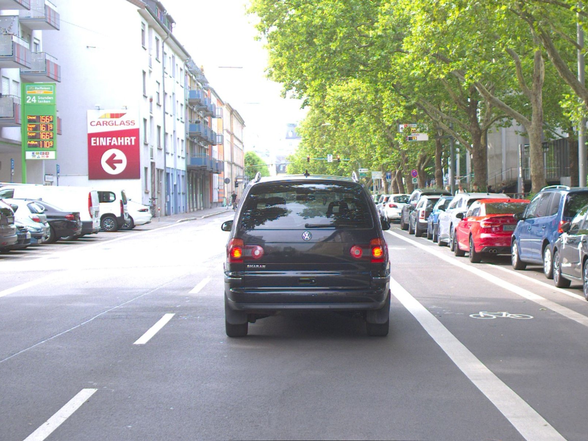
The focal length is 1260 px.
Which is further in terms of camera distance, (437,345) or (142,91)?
(142,91)

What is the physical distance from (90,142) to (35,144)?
802 centimetres

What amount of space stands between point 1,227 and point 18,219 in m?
0.63

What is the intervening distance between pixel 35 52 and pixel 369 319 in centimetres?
4932

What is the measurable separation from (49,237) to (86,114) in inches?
1467

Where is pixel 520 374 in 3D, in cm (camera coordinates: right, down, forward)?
(198, 134, 1102)

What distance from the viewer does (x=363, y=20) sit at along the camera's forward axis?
46.1 metres

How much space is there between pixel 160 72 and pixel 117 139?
8289 millimetres

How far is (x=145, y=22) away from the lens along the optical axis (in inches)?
2887

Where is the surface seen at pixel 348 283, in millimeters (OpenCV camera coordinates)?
(532, 611, 12298)

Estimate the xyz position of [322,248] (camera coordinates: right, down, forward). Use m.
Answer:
(0.28, 0.27, 12.26)

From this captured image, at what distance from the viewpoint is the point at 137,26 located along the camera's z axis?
7333 centimetres

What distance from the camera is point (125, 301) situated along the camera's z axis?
58.7 ft

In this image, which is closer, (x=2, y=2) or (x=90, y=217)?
(x=90, y=217)

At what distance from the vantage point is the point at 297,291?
40.2 feet

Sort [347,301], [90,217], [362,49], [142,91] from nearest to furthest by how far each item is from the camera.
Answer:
[347,301]
[90,217]
[362,49]
[142,91]

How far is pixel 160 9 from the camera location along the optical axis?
74980 mm

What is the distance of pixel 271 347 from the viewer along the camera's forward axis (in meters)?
12.8

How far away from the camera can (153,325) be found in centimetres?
1490

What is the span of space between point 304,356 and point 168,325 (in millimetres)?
3177

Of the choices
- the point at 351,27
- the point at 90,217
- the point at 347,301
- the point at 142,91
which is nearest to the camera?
the point at 347,301

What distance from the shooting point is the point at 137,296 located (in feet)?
61.4

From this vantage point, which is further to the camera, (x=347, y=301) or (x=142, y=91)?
(x=142, y=91)
